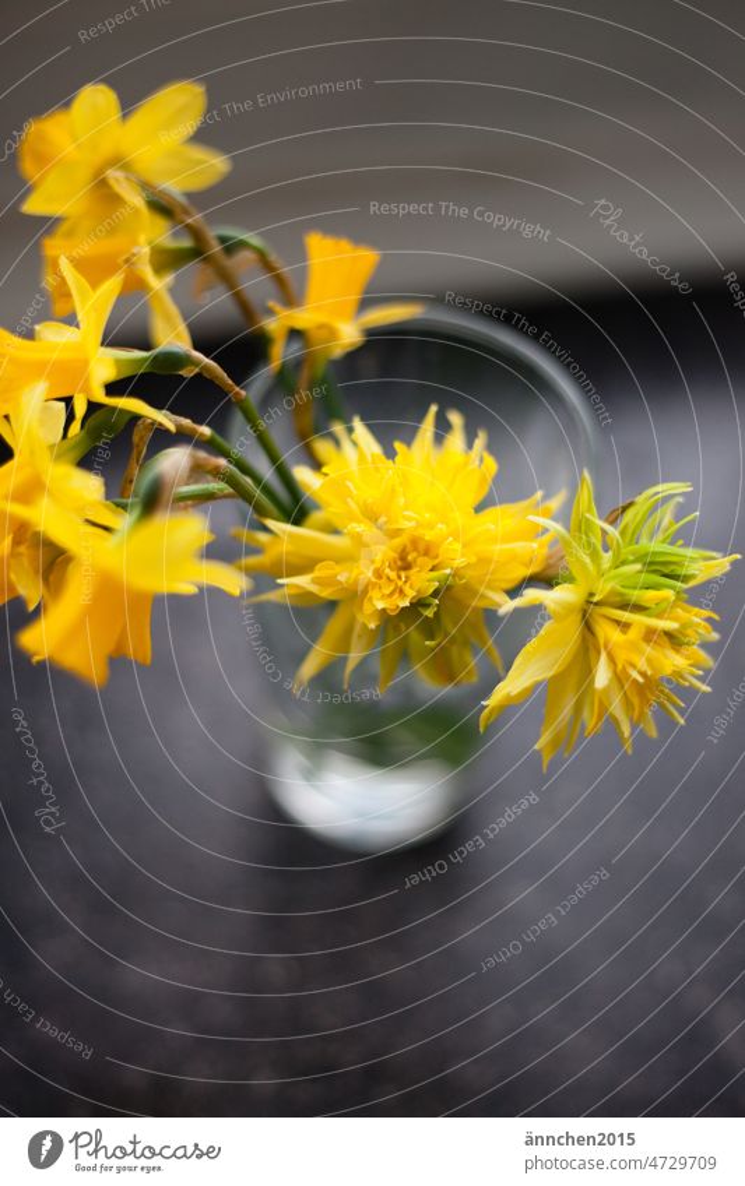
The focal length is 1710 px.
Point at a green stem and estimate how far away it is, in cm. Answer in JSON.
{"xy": [252, 422], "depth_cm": 30.6}
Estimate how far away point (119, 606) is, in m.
0.261
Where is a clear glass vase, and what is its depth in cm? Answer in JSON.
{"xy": [414, 721], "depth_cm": 38.1}
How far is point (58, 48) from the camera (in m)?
0.496
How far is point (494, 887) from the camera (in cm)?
40.5
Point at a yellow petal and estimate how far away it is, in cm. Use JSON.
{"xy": [536, 664], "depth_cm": 27.9}
